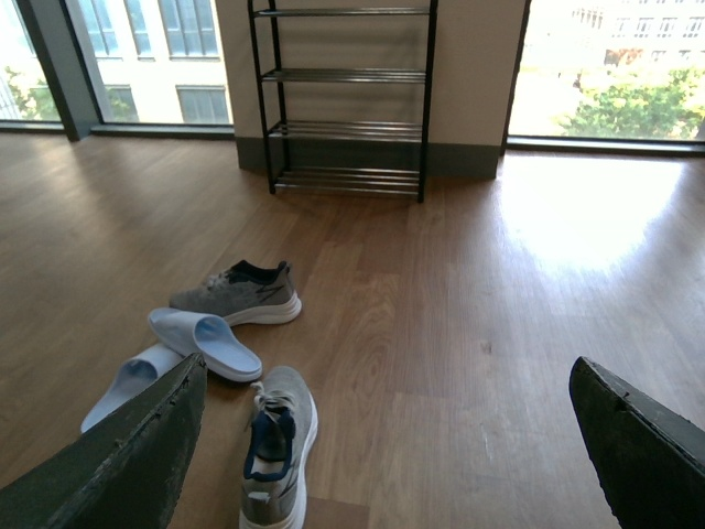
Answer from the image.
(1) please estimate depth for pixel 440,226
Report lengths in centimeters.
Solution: around 125.3 centimeters
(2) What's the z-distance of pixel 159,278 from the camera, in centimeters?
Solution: around 102.6 centimeters
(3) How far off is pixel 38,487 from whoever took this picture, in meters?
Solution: around 0.061 meters
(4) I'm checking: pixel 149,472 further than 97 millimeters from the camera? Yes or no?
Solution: no
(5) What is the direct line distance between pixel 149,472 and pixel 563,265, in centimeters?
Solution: around 113.8 centimeters
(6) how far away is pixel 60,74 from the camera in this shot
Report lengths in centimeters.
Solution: around 184.0 centimeters
